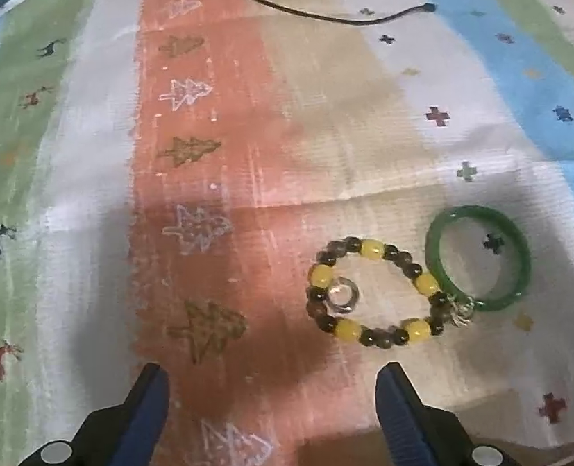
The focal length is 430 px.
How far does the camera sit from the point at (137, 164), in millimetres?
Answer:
283
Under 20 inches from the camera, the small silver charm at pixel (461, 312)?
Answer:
yep
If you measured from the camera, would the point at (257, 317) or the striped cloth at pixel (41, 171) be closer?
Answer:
point at (257, 317)
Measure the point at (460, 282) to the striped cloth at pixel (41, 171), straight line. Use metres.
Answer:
0.300
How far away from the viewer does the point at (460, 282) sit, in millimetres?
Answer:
248
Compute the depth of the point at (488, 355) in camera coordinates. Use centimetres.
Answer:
22.4
